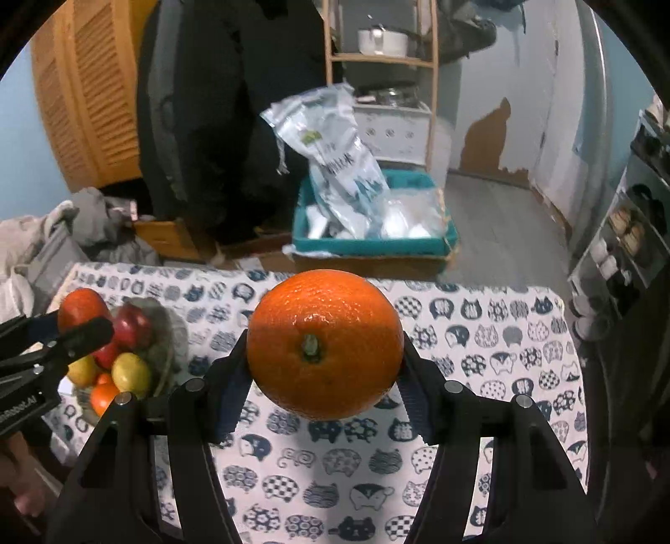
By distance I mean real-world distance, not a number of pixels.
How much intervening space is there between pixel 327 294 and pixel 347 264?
46.4cm

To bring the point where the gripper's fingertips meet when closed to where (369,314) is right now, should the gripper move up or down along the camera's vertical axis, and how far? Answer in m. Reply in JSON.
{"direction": "up", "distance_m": 0.022}

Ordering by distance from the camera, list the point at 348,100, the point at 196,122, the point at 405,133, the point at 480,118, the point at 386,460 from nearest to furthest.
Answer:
the point at 386,460, the point at 196,122, the point at 348,100, the point at 405,133, the point at 480,118

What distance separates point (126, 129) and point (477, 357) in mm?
1047

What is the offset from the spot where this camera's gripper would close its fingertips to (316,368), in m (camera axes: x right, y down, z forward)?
(-0.003, -0.005, -0.051)

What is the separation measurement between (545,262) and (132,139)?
173.3 cm

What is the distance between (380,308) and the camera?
8.8 cm

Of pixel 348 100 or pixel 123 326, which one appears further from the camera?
pixel 348 100

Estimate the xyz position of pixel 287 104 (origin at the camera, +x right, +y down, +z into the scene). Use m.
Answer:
(-0.073, -0.328, 0.430)

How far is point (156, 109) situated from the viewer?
43.3cm

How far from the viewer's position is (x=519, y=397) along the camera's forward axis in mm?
61

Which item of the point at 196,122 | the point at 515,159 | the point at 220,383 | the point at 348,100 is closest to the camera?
the point at 220,383

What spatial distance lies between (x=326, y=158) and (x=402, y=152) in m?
0.29

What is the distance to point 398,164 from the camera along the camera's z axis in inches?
26.92

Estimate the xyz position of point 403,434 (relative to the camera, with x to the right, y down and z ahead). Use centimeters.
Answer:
(9.8, 20.0, 25.9)

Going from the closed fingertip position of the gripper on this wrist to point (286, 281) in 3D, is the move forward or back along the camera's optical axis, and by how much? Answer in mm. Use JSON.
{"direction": "back", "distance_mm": 31}

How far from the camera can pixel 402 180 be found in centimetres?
66.4

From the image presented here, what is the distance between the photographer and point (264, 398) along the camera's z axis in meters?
0.29

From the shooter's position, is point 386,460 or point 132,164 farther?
point 132,164

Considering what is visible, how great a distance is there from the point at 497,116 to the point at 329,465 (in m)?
1.74

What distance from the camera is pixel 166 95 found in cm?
41.0

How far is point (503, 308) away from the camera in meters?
0.34

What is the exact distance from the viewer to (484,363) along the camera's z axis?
303 millimetres

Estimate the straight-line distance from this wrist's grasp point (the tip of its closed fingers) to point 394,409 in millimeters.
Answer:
225

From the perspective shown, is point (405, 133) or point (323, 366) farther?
point (405, 133)

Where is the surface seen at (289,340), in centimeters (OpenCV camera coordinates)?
(-1.1, 2.3, 8.2)

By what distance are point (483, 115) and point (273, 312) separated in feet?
5.45
